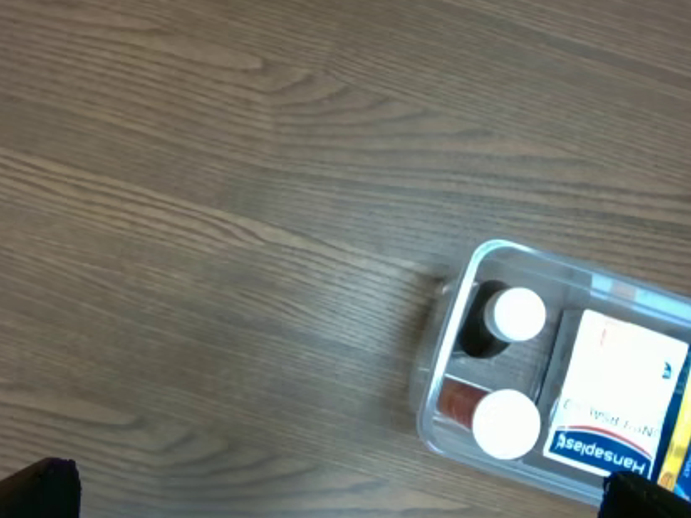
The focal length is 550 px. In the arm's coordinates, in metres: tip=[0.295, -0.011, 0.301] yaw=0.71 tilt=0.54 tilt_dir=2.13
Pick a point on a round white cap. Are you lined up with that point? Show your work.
Round white cap: pixel (505, 424)
Going straight down, the gripper lands at: (298, 376)
Offset right in the image ≈ 0.100 m
Offset up in the image ≈ -0.014 m
Image right, in the arm's axes = (cos(yaw), sin(yaw)) = (cos(0.71), sin(0.71)) = (0.758, 0.652)
Image up, in the arm's axes = (-sin(yaw), cos(yaw)) = (-0.652, 0.758)
Move = offset right × image right + offset up × image up = 0.100 × (0.758, 0.652) + (-0.014) × (-0.652, 0.758) = (0.085, 0.055) m
New position = tip + move = (0.295, -0.011) + (0.085, 0.055) = (0.380, 0.044) m
Distance to move = √(0.085² + 0.055²) = 0.101 m
Lined up (within 0.02 m)? 0.101 ≥ 0.02, so no
